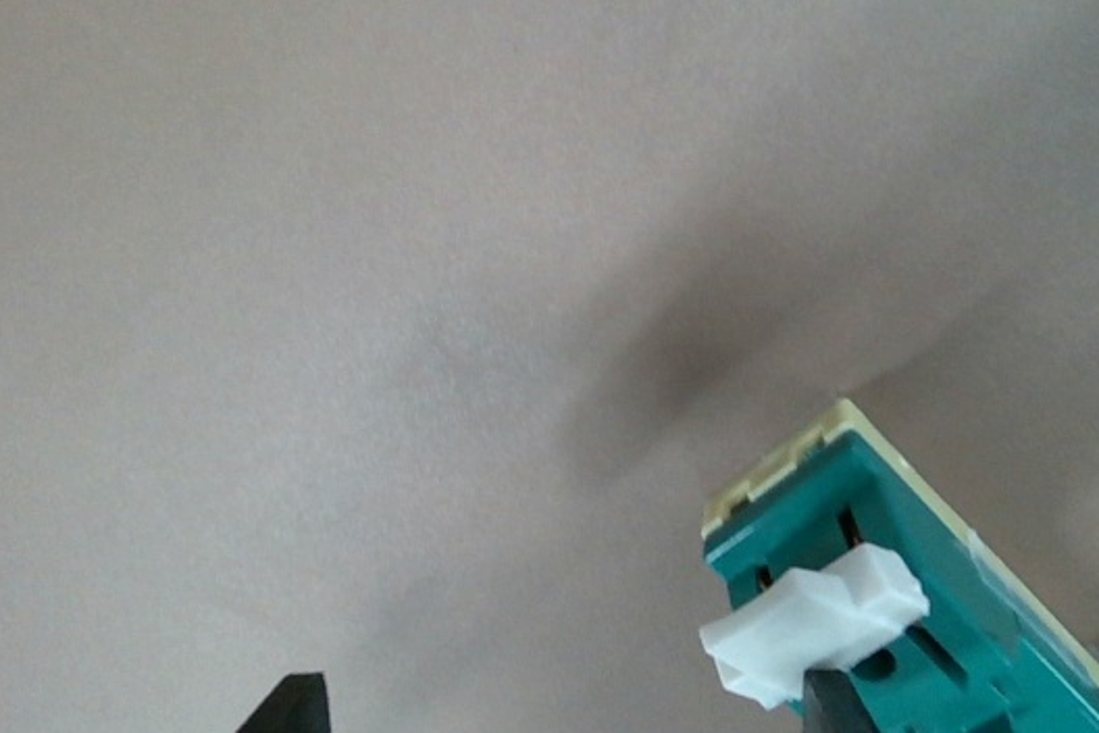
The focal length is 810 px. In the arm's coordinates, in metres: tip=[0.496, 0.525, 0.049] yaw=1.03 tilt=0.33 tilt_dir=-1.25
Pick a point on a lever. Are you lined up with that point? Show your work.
Lever: at (814, 625)
Where the gripper would land: (617, 554)
Error right in the image ≈ 0.047 m
Error up in the image ≈ 0.024 m (as if seen from straight overhead; perspective puts the point's pixel below the landing spot)
Image right, in the arm's axes = (cos(yaw), sin(yaw)) = (cos(1.03), sin(1.03)) = (0.515, 0.857)
Image up, in the arm's axes = (-sin(yaw), cos(yaw)) = (-0.857, 0.515)
Move = error right * image right + error up * image up = 0.047 * (0.515, 0.857) + 0.024 * (-0.857, 0.515) = (0.004, 0.053) m
New position = tip + move = (0.496, 0.525) + (0.004, 0.053) = (0.500, 0.578) m
Length of the move = sqrt(0.004^2 + 0.053^2) = 0.053 m
Lined up (within 0.02 m)? 0.053 >= 0.02, so no
